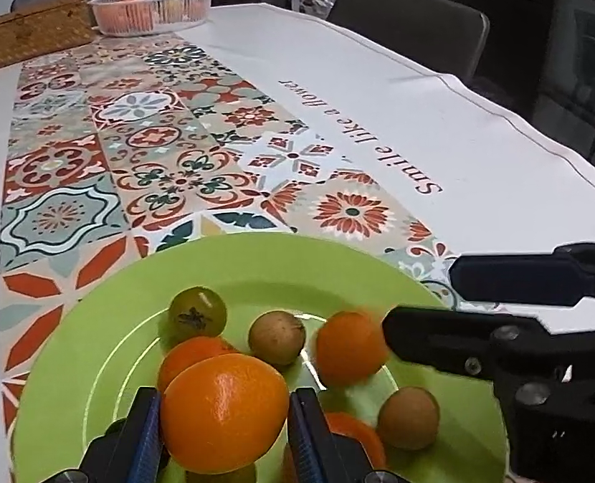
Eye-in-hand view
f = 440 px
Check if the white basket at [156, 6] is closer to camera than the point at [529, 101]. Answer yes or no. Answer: yes
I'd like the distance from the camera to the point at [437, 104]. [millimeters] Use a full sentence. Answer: The camera sees the point at [437, 104] at a depth of 509 mm.
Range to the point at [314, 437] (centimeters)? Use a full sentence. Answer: The point at [314, 437] is at a depth of 9.2 cm.
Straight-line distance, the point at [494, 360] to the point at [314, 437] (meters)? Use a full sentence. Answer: A string stretched from the point at [494, 360] to the point at [314, 437] would measure 0.047 m.
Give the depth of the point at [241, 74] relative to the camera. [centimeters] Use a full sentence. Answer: In camera coordinates, the point at [241, 74] has a depth of 54.6 cm.
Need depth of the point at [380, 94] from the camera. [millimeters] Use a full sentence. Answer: The camera is separated from the point at [380, 94] by 514 mm.
